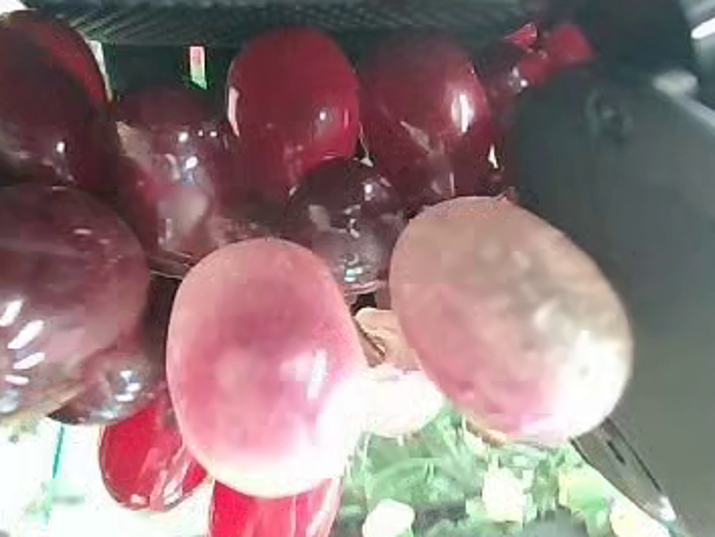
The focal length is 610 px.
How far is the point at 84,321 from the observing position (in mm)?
62

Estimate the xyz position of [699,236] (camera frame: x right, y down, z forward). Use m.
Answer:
(0.030, -0.003, 0.059)

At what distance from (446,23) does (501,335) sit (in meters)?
0.04

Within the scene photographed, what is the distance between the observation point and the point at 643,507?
81 millimetres

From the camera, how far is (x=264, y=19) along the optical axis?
8.2 cm

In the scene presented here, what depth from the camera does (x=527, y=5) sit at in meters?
0.06

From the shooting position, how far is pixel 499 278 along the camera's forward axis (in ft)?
0.22

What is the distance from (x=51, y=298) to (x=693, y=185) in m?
0.06

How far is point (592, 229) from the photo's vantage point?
6.8 centimetres

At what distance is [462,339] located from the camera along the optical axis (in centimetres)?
6.7

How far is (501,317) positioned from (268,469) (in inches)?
1.12

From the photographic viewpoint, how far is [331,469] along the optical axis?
0.221 ft

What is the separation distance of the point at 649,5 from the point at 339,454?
0.05 m

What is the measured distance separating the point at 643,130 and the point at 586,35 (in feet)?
0.04

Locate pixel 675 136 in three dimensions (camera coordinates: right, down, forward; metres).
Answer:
(0.028, -0.012, 0.058)

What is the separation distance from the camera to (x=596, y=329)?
0.07m

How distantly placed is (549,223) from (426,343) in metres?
0.02

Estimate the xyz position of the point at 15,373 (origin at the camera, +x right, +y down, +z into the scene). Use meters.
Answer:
(-0.035, 0.011, 0.059)
